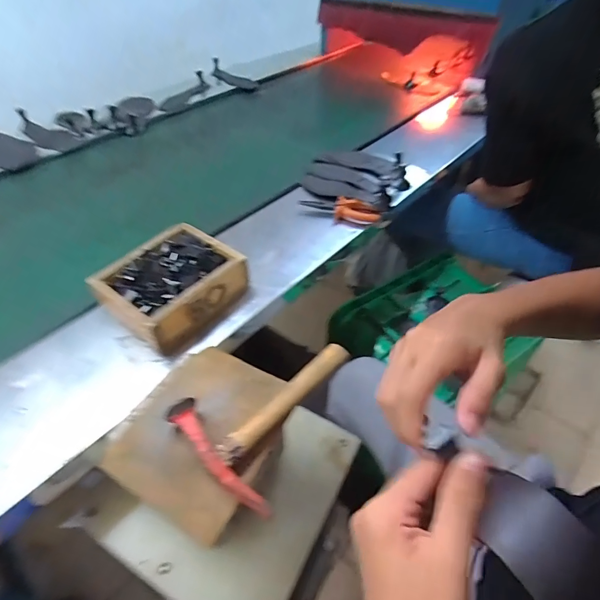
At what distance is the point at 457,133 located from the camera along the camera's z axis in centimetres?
107.2

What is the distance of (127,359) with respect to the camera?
0.532m

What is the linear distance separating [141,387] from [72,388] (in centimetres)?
8.7

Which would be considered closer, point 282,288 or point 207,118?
point 282,288

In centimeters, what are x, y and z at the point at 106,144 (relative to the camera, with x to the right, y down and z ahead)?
(-51.7, -41.4, 101.8)

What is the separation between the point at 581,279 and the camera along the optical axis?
0.391 m

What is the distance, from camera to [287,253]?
26.62 inches

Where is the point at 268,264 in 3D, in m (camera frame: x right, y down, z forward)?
(-0.054, -0.061, 0.655)

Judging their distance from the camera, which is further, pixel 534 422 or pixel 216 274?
pixel 534 422

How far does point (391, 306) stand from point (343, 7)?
1.215m

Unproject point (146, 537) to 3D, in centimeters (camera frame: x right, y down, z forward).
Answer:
(-19.1, 29.7, 47.6)

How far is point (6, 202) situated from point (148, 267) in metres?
0.536

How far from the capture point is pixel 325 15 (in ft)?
4.926

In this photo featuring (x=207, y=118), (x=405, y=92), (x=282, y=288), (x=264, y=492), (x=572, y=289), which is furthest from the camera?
(x=405, y=92)

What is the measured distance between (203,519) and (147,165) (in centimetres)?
86.8

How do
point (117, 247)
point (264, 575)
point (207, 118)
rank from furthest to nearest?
point (207, 118) → point (117, 247) → point (264, 575)

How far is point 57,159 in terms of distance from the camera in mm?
981

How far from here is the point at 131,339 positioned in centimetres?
55.0

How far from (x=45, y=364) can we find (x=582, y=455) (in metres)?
1.487

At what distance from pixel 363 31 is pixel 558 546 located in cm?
175.1

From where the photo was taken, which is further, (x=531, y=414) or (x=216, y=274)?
(x=531, y=414)

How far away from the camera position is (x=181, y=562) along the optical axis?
18.25 inches

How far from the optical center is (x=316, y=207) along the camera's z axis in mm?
749
